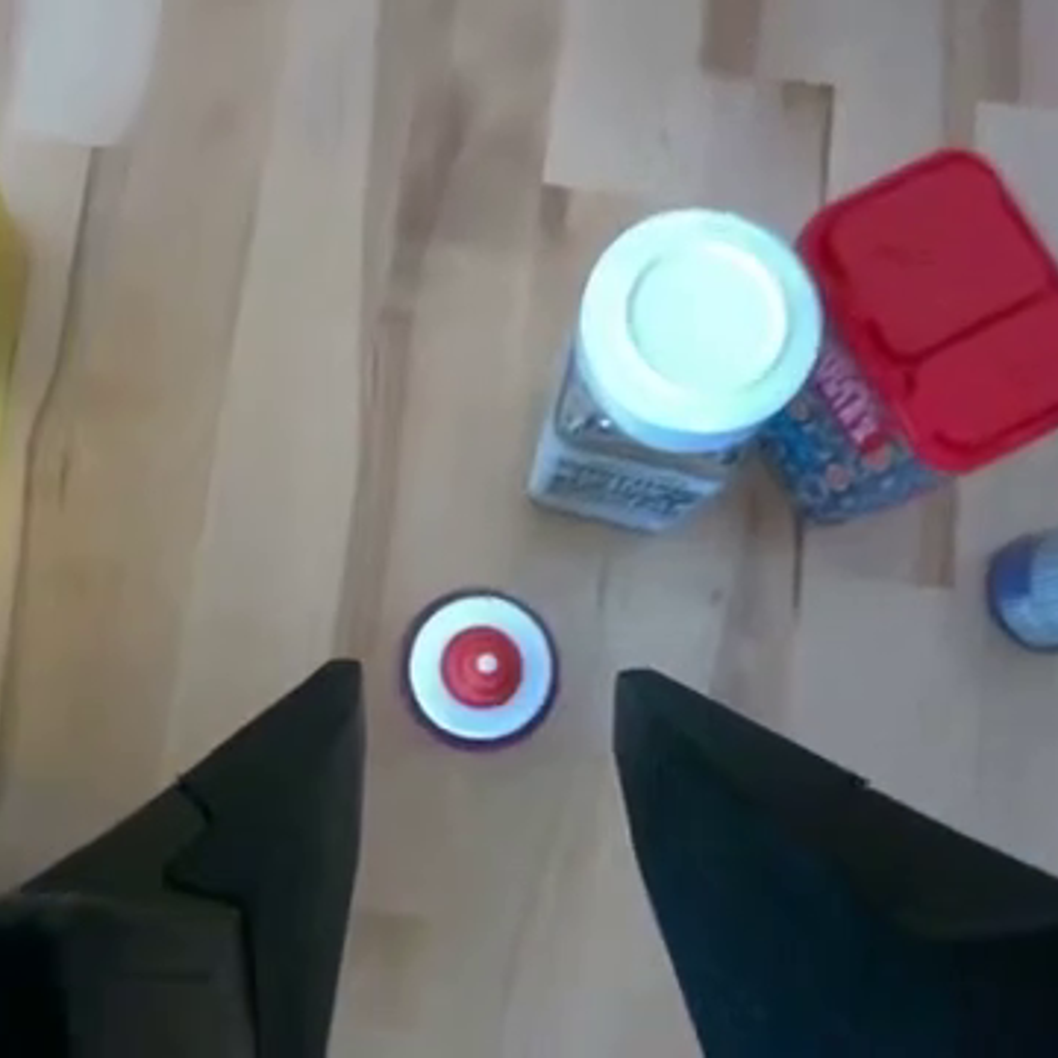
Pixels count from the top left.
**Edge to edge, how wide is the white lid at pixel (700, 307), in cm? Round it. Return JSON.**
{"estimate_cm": 5}

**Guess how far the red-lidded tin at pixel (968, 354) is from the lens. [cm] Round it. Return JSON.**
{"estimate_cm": 20}

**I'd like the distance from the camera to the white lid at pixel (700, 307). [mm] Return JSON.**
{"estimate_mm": 177}

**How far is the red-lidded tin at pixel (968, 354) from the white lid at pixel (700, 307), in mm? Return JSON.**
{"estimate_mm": 69}

